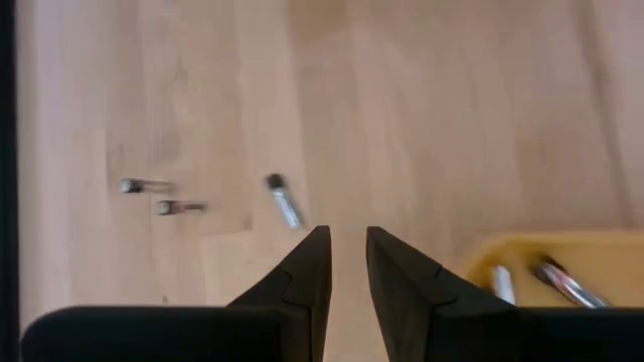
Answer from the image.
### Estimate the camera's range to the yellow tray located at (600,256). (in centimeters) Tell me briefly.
18.5 centimetres from the camera.

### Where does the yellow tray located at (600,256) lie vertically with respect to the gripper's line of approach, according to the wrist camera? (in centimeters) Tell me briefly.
Moving 4.7 centimetres down aligns it.

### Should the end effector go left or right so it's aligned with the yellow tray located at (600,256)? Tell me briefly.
It's right for the yellow tray located at (600,256).

